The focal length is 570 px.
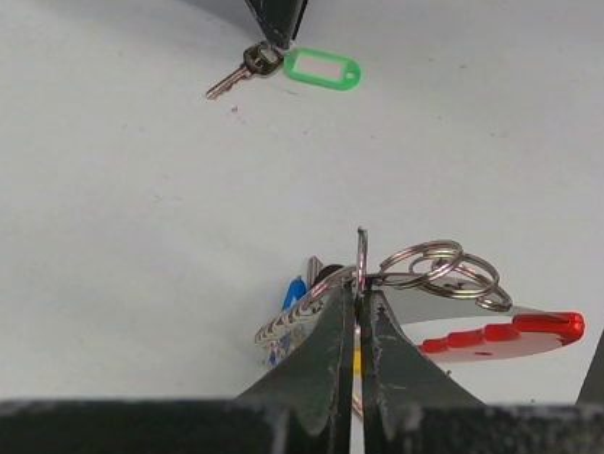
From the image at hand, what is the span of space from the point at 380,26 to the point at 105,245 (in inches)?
8.48

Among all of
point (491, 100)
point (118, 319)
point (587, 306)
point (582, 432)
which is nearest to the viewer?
point (582, 432)

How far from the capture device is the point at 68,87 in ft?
1.214

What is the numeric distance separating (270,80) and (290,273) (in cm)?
12.5

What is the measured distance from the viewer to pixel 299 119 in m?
0.347

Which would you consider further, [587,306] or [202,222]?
[202,222]

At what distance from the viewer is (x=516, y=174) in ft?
1.056

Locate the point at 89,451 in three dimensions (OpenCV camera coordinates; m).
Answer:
(-0.012, 0.013, 0.034)

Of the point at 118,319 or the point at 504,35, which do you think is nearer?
the point at 118,319

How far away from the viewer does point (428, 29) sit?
1.178ft

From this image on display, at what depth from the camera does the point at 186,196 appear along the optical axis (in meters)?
0.338

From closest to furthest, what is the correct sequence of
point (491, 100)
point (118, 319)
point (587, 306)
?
point (587, 306), point (118, 319), point (491, 100)

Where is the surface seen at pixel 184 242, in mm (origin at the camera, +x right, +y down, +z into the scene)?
(-65, 9, 328)

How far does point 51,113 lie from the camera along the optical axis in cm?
36.5

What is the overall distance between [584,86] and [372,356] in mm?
310

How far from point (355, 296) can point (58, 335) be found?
0.233 m

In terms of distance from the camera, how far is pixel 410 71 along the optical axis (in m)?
0.350

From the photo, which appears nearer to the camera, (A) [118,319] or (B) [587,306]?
(B) [587,306]

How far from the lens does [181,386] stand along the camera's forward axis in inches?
11.90

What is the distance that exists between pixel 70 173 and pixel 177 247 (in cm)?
8.2

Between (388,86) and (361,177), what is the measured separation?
6.4 centimetres

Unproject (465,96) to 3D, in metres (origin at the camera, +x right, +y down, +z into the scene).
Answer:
(0.101, -0.081, 0.341)

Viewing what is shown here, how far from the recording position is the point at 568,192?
31.6cm
